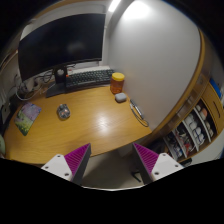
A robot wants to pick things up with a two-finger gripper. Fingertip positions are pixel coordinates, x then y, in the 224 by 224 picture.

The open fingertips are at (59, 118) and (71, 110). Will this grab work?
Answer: Yes

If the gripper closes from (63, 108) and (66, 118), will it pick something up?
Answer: No

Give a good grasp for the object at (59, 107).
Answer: [[57, 115], [70, 108]]

